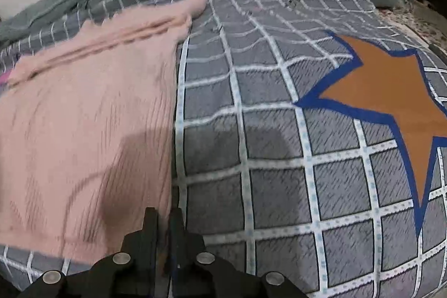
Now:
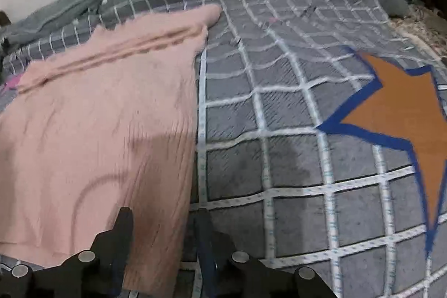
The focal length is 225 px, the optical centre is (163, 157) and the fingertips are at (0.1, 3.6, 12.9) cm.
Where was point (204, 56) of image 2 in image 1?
[186, 43]
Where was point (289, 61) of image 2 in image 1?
[267, 43]
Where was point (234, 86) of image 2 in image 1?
[213, 68]
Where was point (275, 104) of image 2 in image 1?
[252, 82]
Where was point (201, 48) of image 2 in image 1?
[184, 36]
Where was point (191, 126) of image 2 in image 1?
[169, 105]
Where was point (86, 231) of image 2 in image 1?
[70, 215]
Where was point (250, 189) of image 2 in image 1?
[227, 163]
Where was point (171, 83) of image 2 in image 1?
[152, 69]
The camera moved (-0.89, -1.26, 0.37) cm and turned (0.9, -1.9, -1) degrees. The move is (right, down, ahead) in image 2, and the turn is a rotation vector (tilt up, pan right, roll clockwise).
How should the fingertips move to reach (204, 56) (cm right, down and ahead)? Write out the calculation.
Same point in image 1: (186, 43)
Lens distortion: too large to triangulate
Depth by eye ≈ 21.7 cm
Right of the camera ≈ 4.4 cm
Down from the camera ≈ -10.7 cm
Offset = (right, down, depth) - fingertips = (4.4, -10.7, 21.7) - (0.1, 3.6, 12.9) = (4.3, -14.3, 8.8) cm
Between the fingers? no
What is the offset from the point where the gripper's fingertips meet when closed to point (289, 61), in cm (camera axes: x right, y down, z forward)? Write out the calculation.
Same point in image 1: (267, 43)
Lens distortion: too large to triangulate
Depth by eye ≈ 15.2 cm
Right of the camera ≈ 10.4 cm
Down from the camera ≈ -8.0 cm
Offset = (right, down, depth) - fingertips = (10.4, -8.0, 15.2) - (0.1, 3.6, 12.9) = (10.3, -11.6, 2.3) cm
Between the fingers? no
